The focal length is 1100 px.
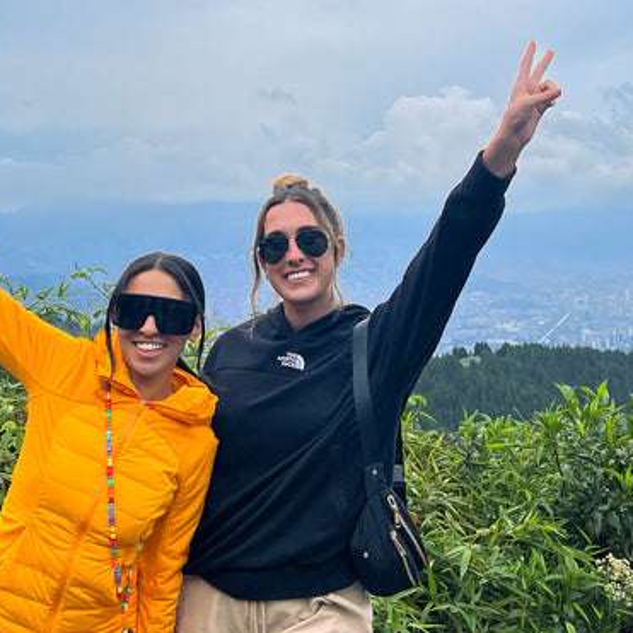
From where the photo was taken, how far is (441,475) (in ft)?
16.7

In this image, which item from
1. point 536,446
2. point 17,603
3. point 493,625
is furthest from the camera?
point 536,446

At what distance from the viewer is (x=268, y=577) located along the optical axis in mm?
2827

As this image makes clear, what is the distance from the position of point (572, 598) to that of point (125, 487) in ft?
7.77

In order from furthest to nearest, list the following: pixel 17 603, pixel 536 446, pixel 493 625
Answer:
1. pixel 536 446
2. pixel 493 625
3. pixel 17 603

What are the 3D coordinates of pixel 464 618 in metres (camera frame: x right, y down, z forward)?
(0.55, 1.13, 4.12)

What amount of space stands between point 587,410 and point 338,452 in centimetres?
251

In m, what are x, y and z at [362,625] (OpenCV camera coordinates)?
(0.12, 0.81, 2.91)

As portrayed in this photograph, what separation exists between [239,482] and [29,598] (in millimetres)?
593

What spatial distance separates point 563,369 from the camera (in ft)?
27.4

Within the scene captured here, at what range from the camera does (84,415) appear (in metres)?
2.84

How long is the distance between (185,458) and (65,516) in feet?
1.07

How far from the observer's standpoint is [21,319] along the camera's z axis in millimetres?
2916

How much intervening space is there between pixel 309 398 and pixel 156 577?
61 centimetres

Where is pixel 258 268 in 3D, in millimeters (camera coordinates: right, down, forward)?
(-166, -137, 3147)

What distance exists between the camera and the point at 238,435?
290 cm

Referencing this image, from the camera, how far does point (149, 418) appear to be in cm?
284

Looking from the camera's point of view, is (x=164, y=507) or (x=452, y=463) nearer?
(x=164, y=507)

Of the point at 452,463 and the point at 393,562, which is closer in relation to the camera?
the point at 393,562

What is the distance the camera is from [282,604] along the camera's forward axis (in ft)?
9.31

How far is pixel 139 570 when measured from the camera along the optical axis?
2871mm

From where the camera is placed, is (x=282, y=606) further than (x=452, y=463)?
No

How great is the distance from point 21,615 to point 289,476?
742 millimetres
